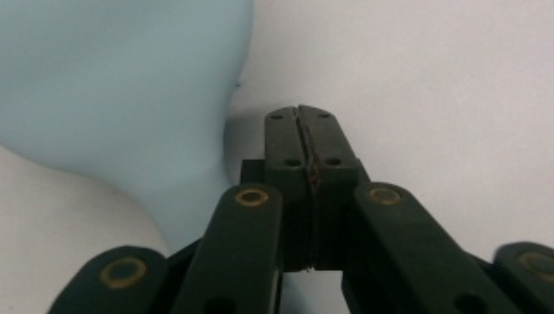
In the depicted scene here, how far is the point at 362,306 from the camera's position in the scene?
0.072 metres

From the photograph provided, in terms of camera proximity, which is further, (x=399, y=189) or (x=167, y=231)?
(x=167, y=231)

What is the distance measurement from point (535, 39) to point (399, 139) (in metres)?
0.055

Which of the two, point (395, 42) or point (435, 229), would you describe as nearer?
point (435, 229)

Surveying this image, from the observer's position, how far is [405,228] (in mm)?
62

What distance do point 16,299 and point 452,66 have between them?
0.492 feet

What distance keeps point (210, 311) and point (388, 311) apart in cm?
3.1

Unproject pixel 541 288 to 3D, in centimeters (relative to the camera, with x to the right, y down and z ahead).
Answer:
(3.6, 1.8, 5.1)

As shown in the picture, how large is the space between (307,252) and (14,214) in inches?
3.55

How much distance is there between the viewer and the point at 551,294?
0.050m

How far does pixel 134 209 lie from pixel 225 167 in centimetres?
3.0

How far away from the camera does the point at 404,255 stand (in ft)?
0.184

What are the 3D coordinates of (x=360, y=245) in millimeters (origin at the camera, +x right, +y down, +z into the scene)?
(15, 16, 68)

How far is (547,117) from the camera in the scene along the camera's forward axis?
0.119 m

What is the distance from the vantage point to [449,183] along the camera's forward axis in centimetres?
11.7

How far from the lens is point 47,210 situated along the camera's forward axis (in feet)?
0.363

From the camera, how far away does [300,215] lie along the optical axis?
0.250 feet

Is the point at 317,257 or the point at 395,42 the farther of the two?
the point at 395,42

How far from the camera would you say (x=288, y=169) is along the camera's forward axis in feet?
0.251

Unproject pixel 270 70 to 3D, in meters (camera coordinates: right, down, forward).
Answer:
(-0.002, -0.026, 0.115)

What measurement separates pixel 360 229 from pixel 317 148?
0.022 metres
